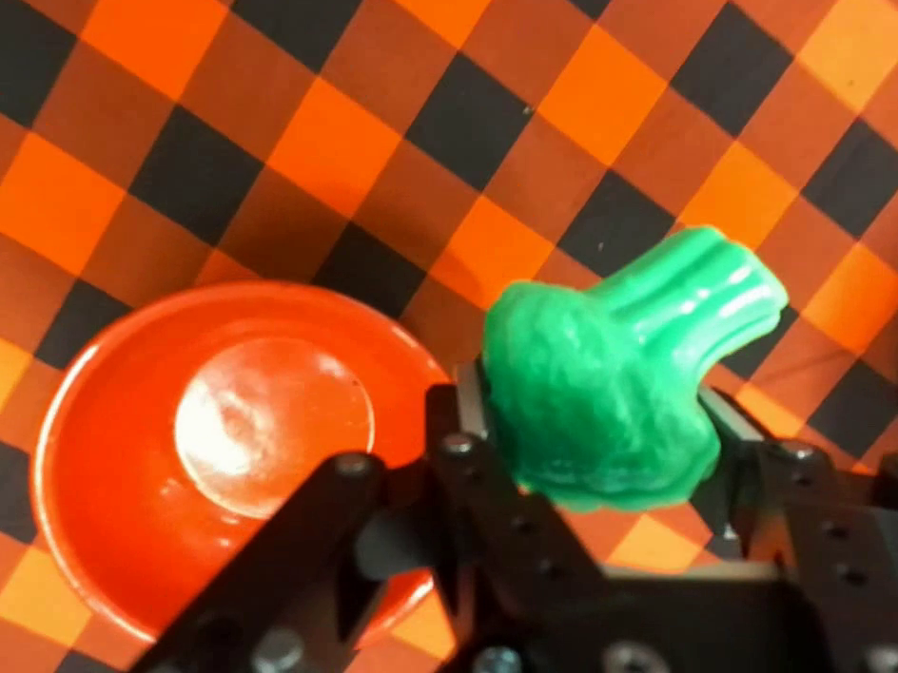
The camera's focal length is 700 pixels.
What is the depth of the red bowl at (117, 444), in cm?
26.4
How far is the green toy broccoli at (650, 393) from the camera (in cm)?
15.0
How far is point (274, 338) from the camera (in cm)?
30.0
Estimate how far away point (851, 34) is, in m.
0.297
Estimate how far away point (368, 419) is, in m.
0.315
